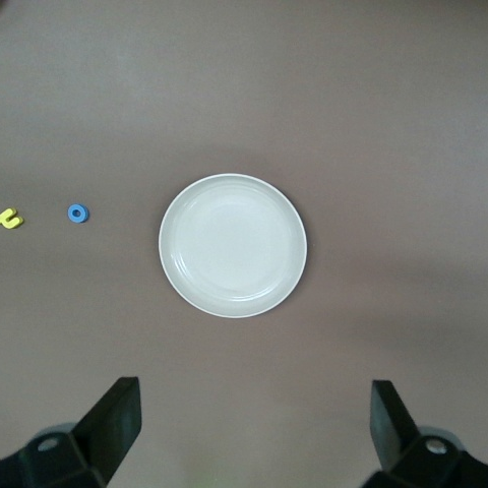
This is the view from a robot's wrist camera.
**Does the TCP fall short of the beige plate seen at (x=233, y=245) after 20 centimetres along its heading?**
yep

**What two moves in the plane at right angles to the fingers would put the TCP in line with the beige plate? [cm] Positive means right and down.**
-5.8, -1.5

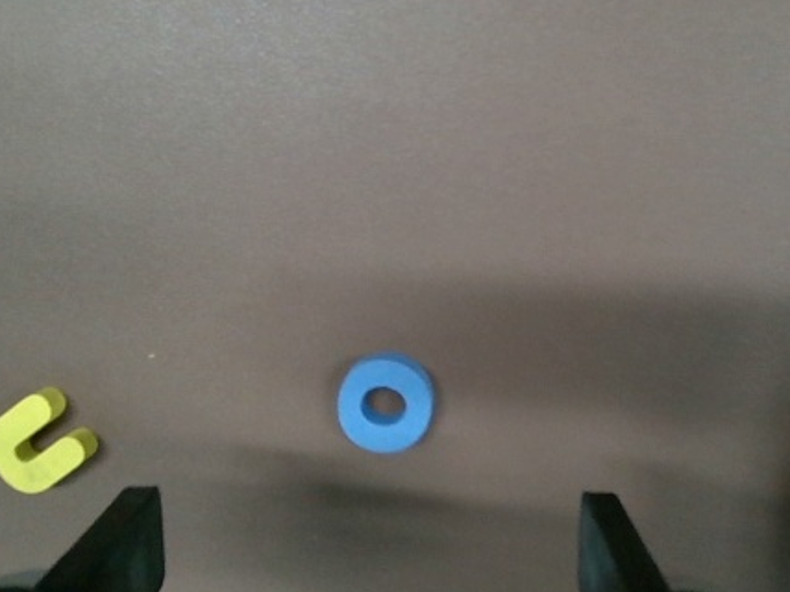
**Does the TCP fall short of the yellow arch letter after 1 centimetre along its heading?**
yep

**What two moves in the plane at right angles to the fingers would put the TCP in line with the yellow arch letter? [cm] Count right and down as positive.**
-10.0, -0.2

